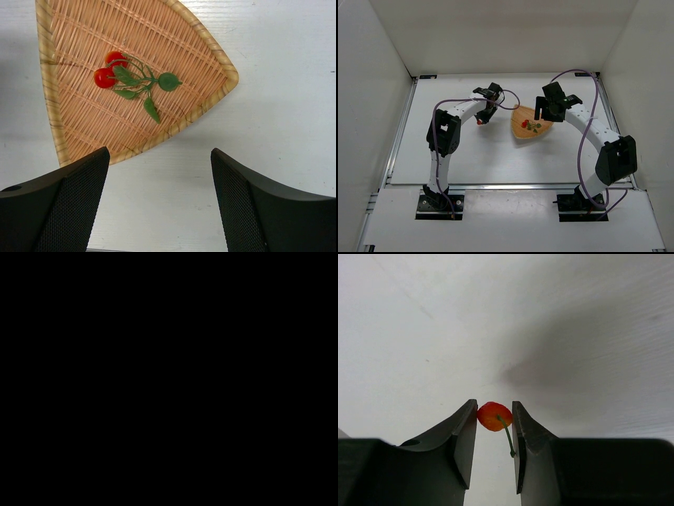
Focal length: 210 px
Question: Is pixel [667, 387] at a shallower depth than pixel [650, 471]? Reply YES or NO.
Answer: NO

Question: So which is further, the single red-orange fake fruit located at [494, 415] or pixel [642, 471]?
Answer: The single red-orange fake fruit located at [494, 415]

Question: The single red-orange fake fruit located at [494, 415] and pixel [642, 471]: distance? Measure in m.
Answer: 0.11 m

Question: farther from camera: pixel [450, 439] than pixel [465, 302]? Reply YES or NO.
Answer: NO

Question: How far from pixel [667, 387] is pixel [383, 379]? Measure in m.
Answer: 0.28 m

